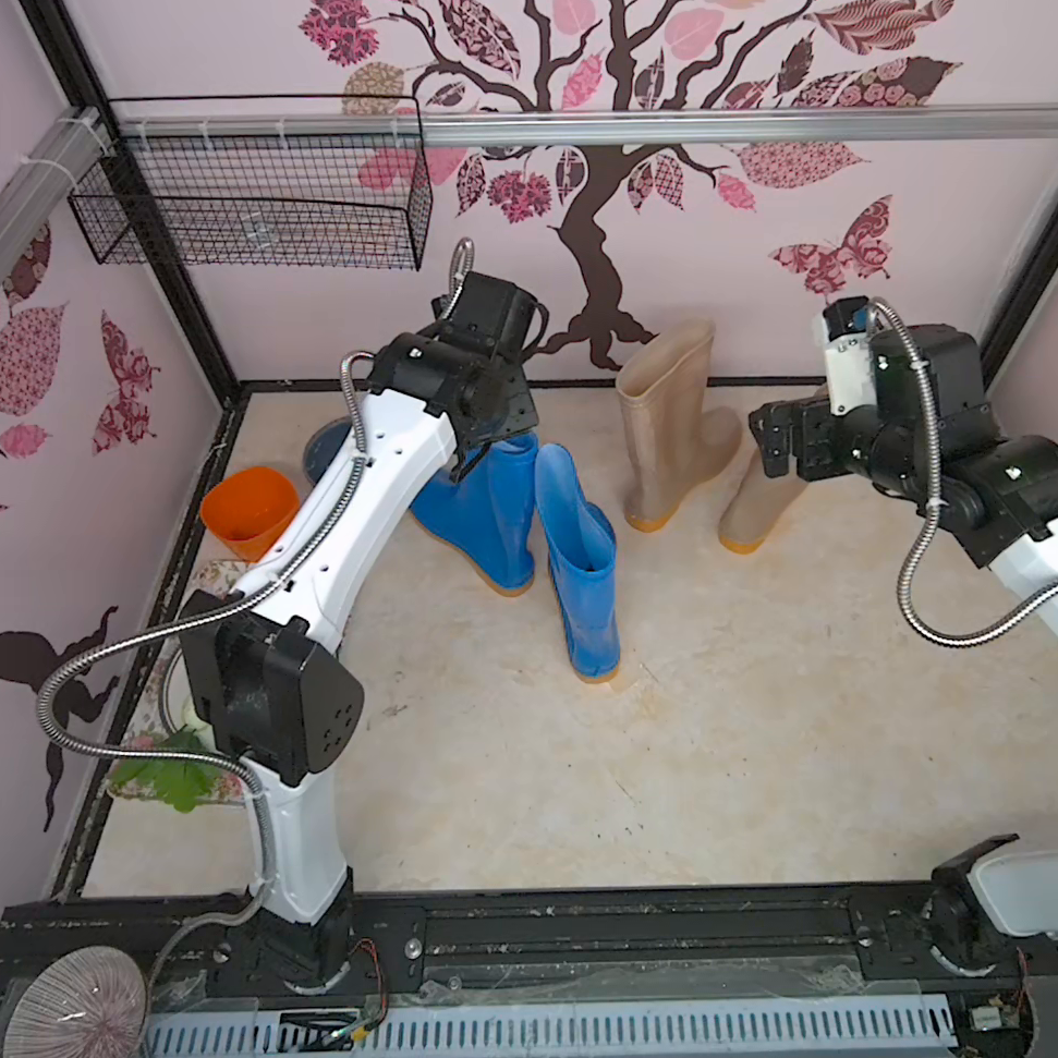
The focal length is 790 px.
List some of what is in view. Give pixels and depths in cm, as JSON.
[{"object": "black wire basket", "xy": [198, 179], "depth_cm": 96.6}]
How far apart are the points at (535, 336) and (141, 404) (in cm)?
63.7
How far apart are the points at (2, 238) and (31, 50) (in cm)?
24.5
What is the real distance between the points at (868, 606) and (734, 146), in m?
0.602
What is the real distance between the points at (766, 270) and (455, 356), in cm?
70.0
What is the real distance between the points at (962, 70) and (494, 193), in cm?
57.9
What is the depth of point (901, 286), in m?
1.170
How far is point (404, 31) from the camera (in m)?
0.866
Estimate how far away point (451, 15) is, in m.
0.860
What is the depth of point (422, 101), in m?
0.925
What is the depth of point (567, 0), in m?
0.852
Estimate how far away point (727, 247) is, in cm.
111.0
